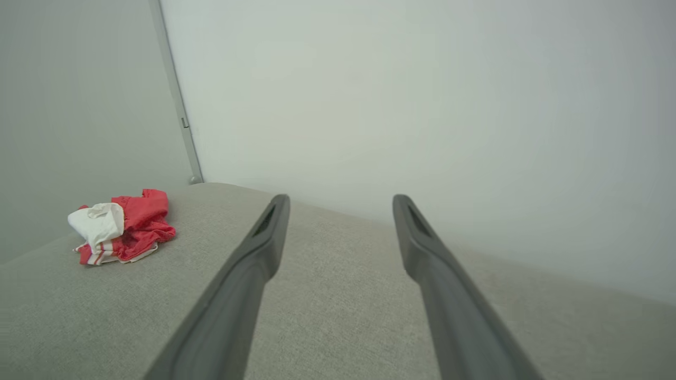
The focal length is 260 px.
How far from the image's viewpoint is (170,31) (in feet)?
2.684

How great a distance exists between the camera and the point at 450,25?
1.512ft

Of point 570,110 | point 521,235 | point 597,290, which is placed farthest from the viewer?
point 521,235

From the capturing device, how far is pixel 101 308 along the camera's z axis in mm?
303

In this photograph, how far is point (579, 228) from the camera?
466 mm

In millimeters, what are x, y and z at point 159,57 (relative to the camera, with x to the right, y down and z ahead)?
(-569, -420, 809)

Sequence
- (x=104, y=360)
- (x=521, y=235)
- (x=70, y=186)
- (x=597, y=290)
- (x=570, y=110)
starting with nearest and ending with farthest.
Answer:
(x=104, y=360) < (x=597, y=290) < (x=570, y=110) < (x=521, y=235) < (x=70, y=186)

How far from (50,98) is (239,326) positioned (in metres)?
0.923

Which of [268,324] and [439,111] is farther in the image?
[439,111]

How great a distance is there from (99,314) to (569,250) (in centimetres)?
76.4

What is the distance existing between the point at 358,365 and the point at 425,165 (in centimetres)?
42.9

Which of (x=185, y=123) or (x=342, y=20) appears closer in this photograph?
(x=342, y=20)

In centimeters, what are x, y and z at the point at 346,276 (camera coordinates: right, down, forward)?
(1.4, 12.0, 34.9)

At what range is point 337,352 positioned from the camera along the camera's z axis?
25.4cm

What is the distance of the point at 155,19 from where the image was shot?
77.4 centimetres

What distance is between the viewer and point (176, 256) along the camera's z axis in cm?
38.6

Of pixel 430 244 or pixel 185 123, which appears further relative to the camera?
pixel 185 123

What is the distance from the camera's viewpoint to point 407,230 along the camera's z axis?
86mm

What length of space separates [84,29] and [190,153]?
45.5cm

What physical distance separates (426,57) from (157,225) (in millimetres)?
579

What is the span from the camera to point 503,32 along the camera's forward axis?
1.402 ft

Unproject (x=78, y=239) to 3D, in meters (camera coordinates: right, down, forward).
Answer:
(-0.459, 0.093, 0.439)

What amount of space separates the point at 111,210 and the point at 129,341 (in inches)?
9.35
